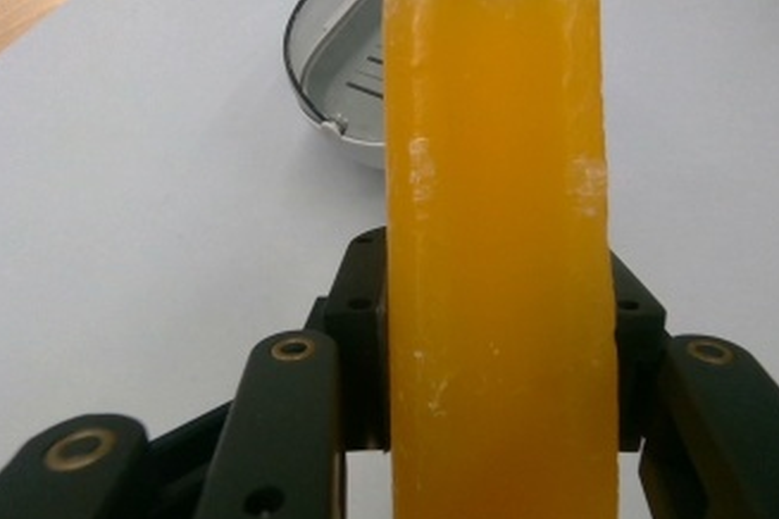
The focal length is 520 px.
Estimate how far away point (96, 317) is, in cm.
23.8
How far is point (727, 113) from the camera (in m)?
0.251
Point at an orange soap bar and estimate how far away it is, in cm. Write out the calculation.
Pixel: (503, 358)
Edge pixels: (388, 285), (610, 281)
Size in the image = sqrt((610 - 388)^2 + (285 - 281)^2) = 222 px
Real size: about 3.3 cm
Distance from the camera = focal length * real size / size in the image = 520 * 3.3 / 222 = 7.7 cm
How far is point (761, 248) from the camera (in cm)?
23.3
